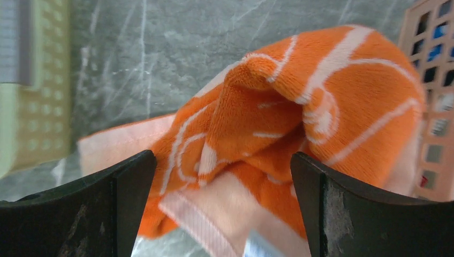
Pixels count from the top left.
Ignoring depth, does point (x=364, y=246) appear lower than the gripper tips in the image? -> Yes.
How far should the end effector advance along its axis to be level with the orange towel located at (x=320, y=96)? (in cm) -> 1.5 cm or so.
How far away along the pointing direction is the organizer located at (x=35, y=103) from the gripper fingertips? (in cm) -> It's 4.4 cm.
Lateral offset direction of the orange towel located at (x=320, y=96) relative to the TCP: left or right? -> I'm going with right.
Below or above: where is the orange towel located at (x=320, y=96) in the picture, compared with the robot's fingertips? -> The orange towel located at (x=320, y=96) appears above the robot's fingertips in the picture.
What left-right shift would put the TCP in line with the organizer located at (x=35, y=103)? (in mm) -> Just about 143 mm left.
